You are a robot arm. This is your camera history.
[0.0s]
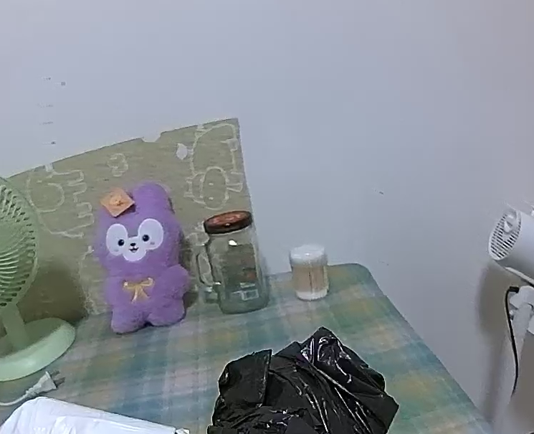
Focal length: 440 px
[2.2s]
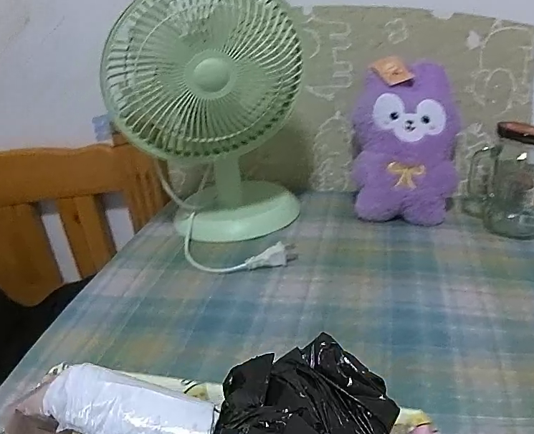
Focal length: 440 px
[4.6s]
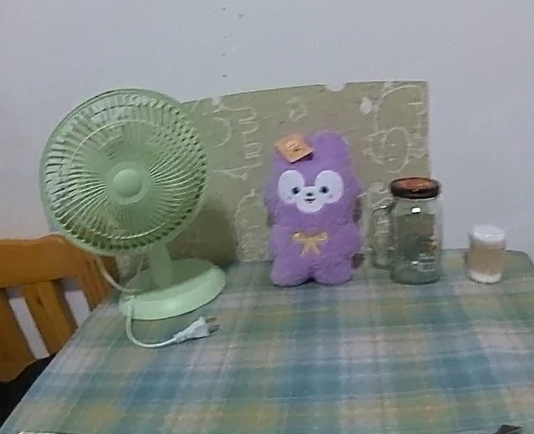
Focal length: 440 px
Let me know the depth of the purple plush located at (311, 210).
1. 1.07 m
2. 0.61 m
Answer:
2. 0.61 m
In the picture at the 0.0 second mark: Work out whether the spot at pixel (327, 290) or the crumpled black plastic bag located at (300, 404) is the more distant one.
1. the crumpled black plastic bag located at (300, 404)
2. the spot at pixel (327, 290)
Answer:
2. the spot at pixel (327, 290)
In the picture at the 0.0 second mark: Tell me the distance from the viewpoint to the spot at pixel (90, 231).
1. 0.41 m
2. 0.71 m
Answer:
2. 0.71 m
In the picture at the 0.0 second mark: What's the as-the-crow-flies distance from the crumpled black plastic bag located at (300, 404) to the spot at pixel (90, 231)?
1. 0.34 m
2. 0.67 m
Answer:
2. 0.67 m
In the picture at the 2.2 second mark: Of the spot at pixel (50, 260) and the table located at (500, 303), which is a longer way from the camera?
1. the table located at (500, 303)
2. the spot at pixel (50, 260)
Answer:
2. the spot at pixel (50, 260)
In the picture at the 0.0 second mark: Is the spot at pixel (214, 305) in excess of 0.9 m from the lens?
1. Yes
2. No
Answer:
2. No
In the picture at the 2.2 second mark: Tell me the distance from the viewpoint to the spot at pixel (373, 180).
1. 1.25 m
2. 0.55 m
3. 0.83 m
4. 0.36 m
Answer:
2. 0.55 m
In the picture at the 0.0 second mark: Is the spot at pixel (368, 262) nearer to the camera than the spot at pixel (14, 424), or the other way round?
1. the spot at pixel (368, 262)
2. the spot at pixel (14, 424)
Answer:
2. the spot at pixel (14, 424)
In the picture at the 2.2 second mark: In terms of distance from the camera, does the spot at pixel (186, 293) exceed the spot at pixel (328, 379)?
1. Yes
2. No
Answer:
1. Yes
